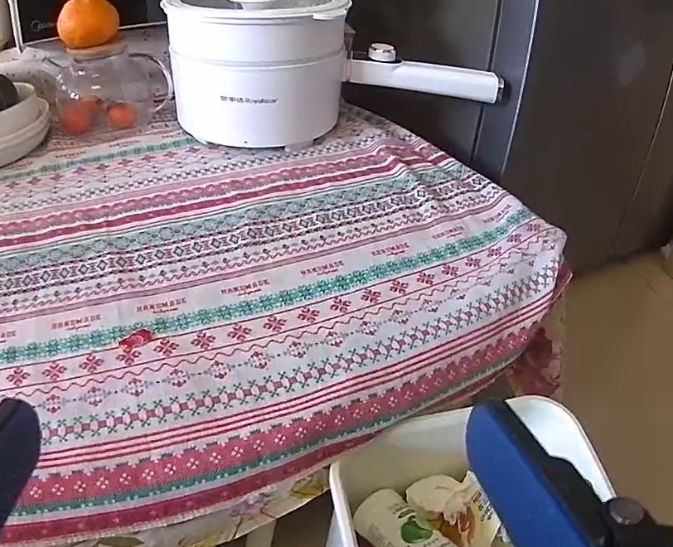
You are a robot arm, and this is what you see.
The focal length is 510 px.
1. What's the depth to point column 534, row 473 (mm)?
around 88 millimeters
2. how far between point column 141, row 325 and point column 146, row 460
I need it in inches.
around 4.7 inches
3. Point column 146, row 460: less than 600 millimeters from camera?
yes
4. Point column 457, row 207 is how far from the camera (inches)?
around 21.2 inches
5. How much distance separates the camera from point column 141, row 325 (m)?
around 0.368 meters
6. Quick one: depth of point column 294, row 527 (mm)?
around 554 millimeters
